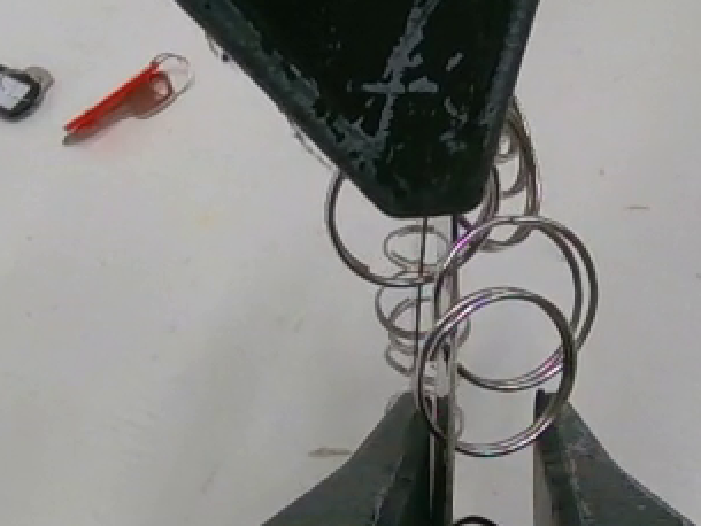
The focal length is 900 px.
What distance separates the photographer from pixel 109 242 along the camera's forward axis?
1.211 ft

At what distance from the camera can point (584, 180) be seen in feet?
1.008

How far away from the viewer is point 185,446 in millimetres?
304

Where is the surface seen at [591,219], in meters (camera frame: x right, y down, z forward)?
(0.081, -0.015, 0.297)

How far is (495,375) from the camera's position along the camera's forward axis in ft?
0.911

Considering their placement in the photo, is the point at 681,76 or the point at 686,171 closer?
the point at 686,171

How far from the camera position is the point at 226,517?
284mm

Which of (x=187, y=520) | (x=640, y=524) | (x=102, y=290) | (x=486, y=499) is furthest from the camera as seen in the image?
(x=102, y=290)

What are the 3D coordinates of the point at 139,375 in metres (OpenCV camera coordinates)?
(-0.072, 0.040, 0.327)

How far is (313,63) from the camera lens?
0.090 meters

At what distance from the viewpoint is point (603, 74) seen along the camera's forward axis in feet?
1.085

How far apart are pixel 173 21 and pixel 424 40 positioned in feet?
1.194

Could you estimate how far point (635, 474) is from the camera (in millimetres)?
245

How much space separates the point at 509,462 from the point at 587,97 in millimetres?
143

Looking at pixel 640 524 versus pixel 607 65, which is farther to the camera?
pixel 607 65

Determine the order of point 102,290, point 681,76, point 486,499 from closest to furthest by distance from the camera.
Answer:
point 486,499 < point 681,76 < point 102,290

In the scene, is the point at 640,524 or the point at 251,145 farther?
the point at 251,145

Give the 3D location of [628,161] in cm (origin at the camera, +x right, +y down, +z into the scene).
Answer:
(9.7, -3.5, 30.5)

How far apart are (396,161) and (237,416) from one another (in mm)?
217

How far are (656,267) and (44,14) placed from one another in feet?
1.101

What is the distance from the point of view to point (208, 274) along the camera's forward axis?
0.342 meters

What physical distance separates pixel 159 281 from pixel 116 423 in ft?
0.187
